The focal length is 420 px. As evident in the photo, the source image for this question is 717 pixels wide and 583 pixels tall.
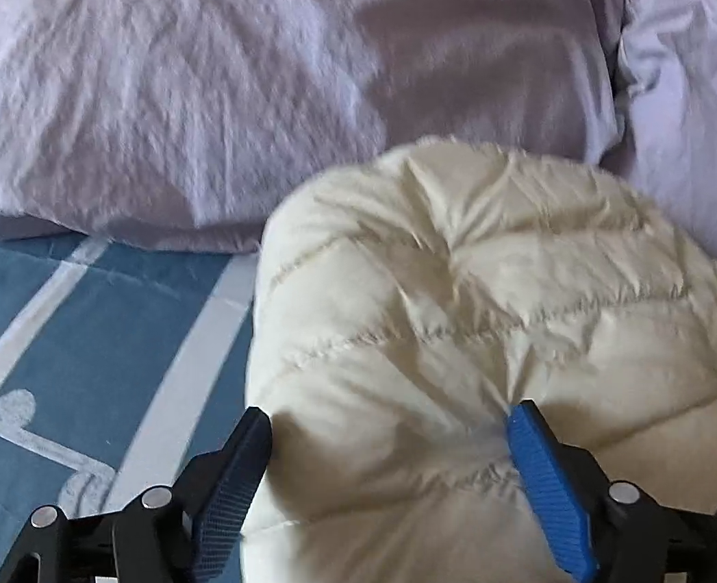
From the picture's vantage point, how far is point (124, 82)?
0.694ft

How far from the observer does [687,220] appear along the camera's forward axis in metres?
0.251

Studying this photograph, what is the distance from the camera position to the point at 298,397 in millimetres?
117

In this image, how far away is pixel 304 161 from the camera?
23.4cm

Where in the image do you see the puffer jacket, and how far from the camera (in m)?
[462, 350], 0.120 m

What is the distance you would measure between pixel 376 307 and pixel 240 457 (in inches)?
2.36

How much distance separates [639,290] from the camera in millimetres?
134

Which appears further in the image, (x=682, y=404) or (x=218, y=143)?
(x=218, y=143)

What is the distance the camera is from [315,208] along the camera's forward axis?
0.168m

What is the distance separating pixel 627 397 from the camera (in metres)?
0.109

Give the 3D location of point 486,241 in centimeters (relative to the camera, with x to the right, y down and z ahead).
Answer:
(4.6, -1.8, 14.8)

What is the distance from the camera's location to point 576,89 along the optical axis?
0.835ft

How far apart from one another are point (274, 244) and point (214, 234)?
0.119 meters

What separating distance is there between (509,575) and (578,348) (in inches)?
2.93

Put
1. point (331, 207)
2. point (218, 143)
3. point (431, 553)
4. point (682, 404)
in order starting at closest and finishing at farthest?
point (431, 553) < point (682, 404) < point (331, 207) < point (218, 143)

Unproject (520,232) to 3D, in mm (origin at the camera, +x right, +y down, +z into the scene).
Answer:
(60, -22, 149)

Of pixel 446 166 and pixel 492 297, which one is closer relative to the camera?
pixel 492 297

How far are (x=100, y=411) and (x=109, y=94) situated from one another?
189 millimetres
